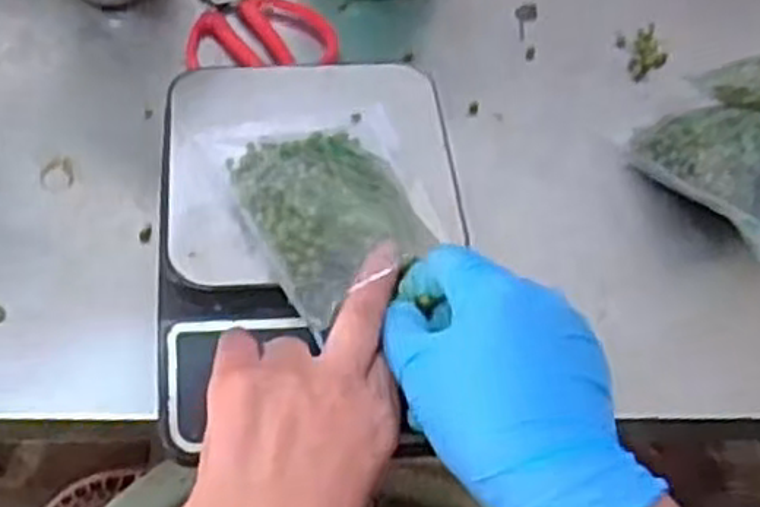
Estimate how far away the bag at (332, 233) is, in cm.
45.8
